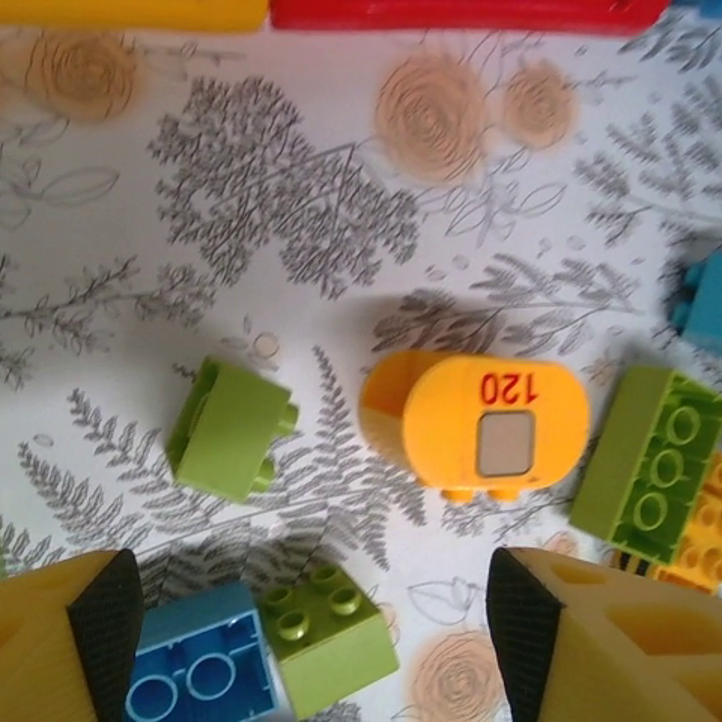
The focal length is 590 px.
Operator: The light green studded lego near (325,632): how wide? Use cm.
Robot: 3.1
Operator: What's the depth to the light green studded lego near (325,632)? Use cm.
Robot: 15.9
